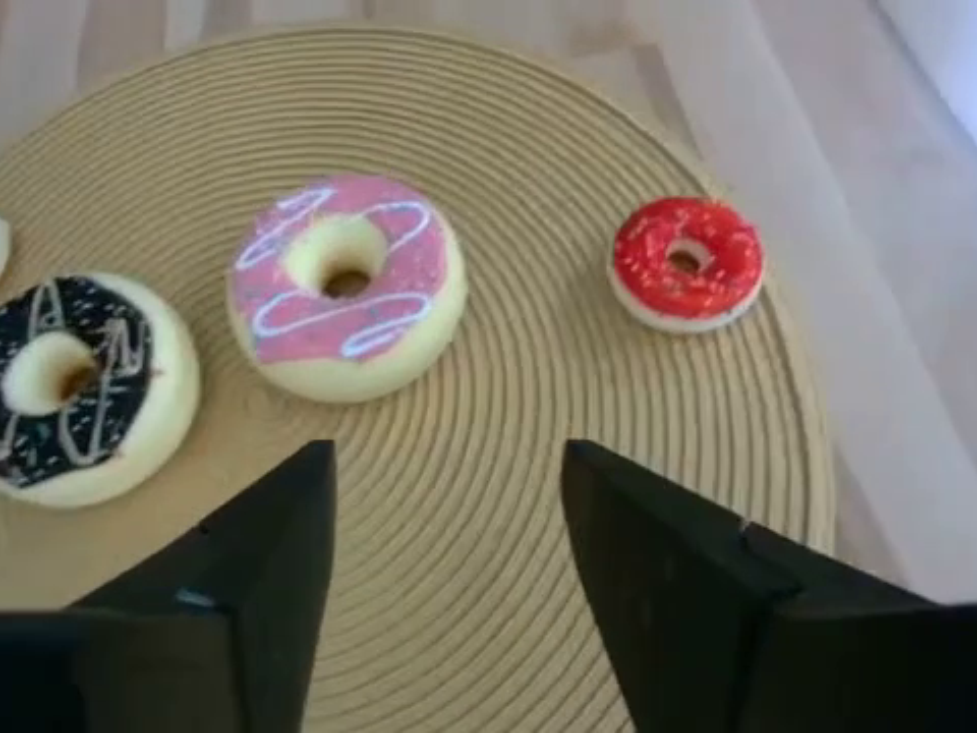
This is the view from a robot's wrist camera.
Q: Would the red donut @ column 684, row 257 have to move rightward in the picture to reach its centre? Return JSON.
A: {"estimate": "no"}
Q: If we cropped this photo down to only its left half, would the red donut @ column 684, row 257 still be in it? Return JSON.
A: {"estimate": "no"}
